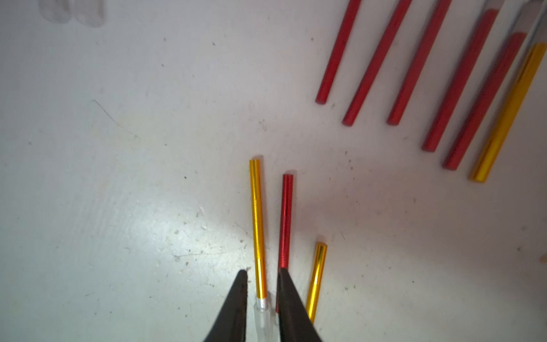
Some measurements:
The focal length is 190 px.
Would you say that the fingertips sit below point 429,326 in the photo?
no
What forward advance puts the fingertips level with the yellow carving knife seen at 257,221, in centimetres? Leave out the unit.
4.6
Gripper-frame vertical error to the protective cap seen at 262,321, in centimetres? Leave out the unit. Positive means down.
7.5
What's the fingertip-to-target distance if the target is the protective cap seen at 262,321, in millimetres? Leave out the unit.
78
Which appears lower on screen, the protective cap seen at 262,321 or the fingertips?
the protective cap seen at 262,321
